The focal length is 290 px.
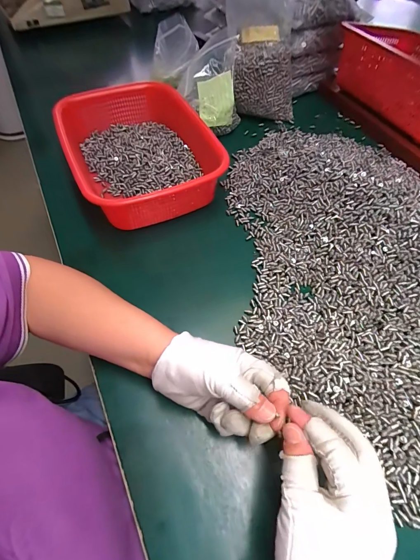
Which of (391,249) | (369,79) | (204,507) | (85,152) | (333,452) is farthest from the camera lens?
(369,79)

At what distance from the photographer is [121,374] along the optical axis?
1.013ft

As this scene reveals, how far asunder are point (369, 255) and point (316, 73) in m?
0.47

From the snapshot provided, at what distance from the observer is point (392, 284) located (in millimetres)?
352

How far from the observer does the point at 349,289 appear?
13.92 inches

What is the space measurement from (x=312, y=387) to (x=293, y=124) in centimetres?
50.3

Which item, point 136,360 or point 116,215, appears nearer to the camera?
point 136,360

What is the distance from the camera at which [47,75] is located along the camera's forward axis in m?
0.84

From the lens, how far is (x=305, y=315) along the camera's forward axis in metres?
0.34

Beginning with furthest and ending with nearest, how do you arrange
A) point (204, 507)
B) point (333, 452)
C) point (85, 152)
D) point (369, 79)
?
point (369, 79) → point (85, 152) → point (204, 507) → point (333, 452)

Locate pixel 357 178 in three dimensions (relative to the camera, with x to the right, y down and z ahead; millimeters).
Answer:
(207, -142, 404)

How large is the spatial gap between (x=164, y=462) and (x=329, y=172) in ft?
1.40

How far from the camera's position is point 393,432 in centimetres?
27.5

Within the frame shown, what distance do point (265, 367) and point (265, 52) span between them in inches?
20.58

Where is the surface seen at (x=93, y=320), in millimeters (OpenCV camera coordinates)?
(-115, 40, 285)

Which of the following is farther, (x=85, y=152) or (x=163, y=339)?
(x=85, y=152)

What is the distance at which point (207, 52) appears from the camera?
1.547 feet

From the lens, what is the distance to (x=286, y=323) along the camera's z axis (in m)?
0.33

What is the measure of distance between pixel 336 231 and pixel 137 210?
0.27 meters

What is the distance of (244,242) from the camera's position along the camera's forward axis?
413 millimetres

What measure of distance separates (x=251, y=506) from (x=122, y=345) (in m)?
0.18

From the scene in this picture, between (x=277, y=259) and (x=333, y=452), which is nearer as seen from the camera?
(x=333, y=452)

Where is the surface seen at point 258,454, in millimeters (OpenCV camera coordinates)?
(46, 165, 274)
